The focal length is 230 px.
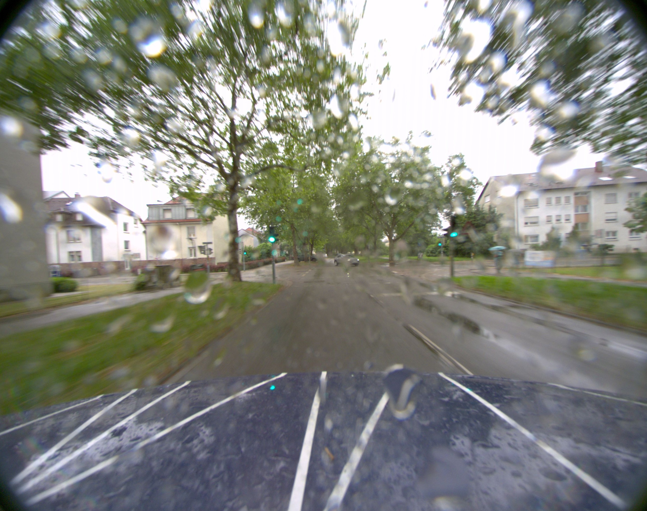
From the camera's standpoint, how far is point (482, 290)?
27.8ft

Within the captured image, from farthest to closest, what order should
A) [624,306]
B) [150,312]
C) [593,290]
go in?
[593,290]
[150,312]
[624,306]

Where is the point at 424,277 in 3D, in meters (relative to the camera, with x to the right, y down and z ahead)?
(6.69, 1.27, 15.17)

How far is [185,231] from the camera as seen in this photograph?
33.1 metres

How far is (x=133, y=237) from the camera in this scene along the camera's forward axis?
38.9 m

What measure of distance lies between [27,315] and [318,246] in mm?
55765

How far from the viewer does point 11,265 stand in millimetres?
10702

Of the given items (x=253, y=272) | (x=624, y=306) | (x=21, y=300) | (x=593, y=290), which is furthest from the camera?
(x=253, y=272)

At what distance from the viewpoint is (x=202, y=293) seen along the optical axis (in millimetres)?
10576

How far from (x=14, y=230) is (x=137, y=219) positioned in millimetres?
35078

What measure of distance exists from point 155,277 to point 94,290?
213 inches

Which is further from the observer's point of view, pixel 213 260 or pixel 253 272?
pixel 213 260

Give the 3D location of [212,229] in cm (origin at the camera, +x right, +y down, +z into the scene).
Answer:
(-1643, -421, 3319)

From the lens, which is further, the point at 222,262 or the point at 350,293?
the point at 222,262

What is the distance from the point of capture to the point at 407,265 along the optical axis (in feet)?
97.1

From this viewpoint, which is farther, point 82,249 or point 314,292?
point 82,249

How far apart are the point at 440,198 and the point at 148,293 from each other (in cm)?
2848

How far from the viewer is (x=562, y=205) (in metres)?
34.4

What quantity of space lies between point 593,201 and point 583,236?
5.40m

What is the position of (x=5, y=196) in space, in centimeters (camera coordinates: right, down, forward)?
(-1488, -286, 1058)

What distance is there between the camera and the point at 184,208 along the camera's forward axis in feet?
109

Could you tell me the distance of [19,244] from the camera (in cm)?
1101

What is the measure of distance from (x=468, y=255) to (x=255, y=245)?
45.5 meters
